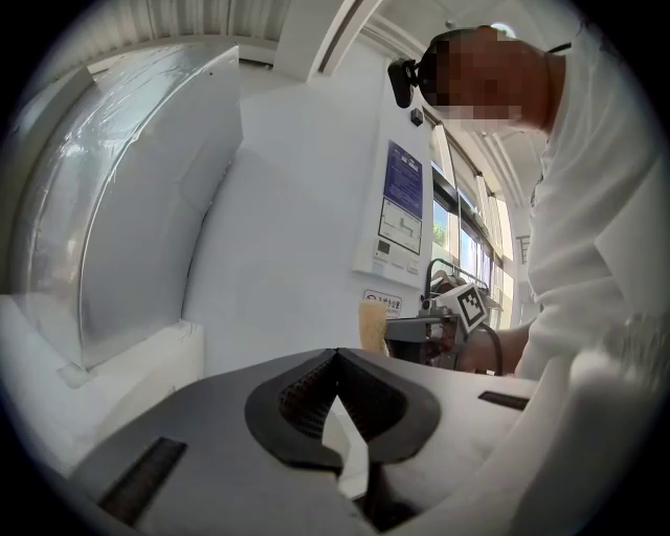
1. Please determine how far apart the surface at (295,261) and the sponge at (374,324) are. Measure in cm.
They're about 42.6cm apart.
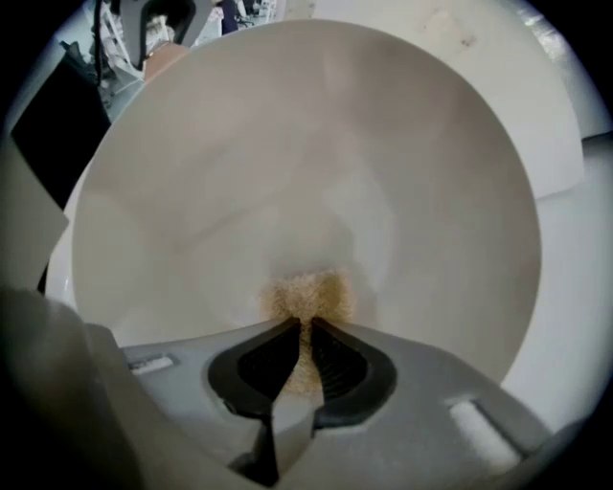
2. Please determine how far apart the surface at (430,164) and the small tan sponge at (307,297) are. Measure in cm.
They're about 20.4cm apart.
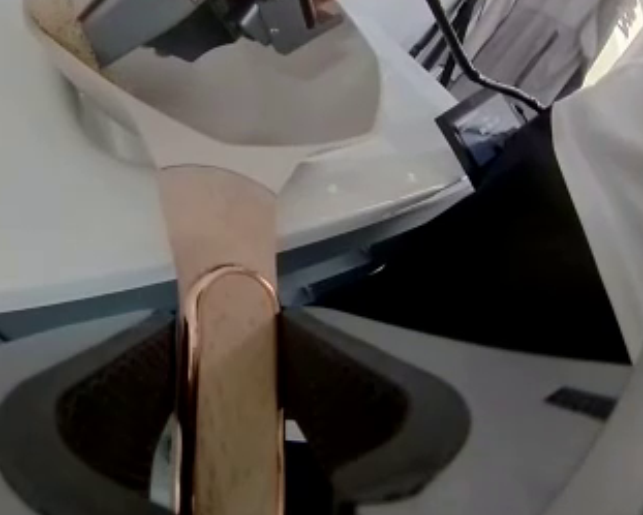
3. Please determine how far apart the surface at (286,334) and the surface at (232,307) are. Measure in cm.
They're about 1.9cm apart.
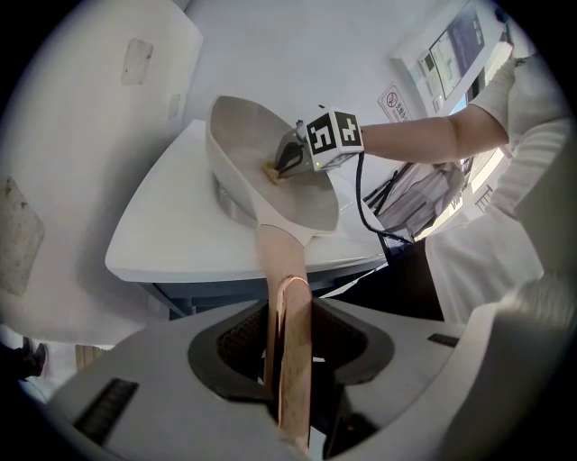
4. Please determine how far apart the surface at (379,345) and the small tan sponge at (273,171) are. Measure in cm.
They're about 34.1cm apart.
